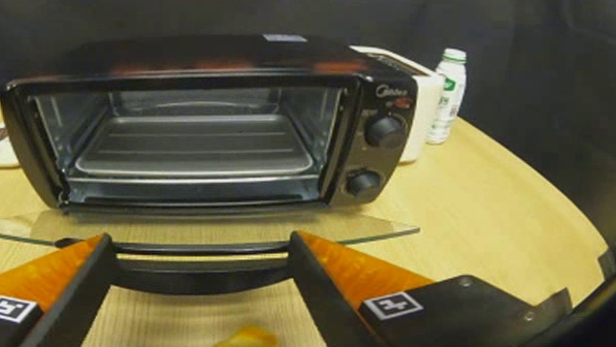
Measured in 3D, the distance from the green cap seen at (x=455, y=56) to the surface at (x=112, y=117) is 22.7 inches.
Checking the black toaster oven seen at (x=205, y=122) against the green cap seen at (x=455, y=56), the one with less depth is the black toaster oven.
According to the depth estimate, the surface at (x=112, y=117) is 16.2 inches from the camera.
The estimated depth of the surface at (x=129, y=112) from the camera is 17.2 inches.
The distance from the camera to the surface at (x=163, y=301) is 9.7 inches.
